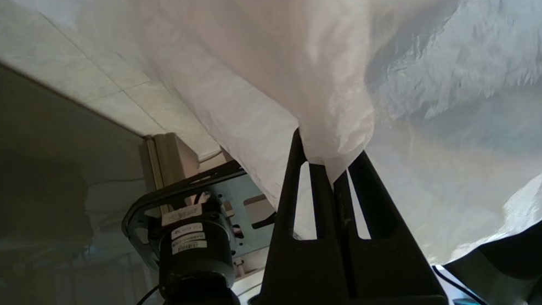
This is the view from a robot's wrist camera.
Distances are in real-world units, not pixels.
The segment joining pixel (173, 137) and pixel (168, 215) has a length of 735 mm.
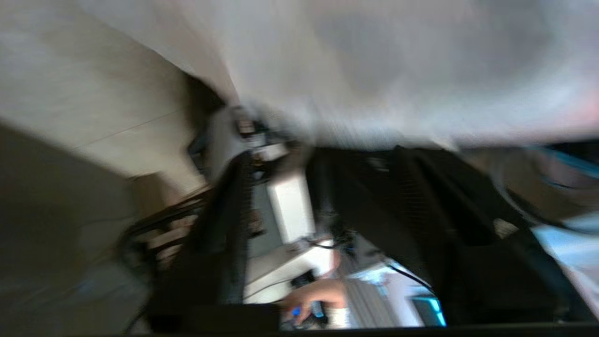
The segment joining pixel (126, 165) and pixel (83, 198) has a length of 191 mm.
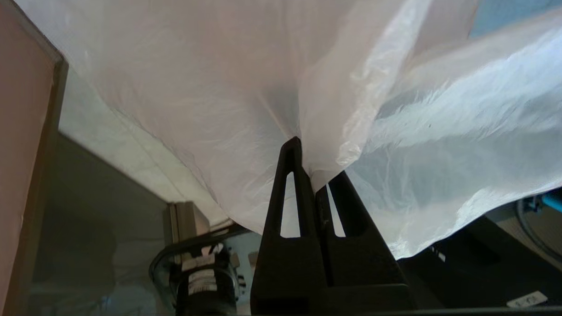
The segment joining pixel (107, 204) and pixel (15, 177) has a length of 453 mm.
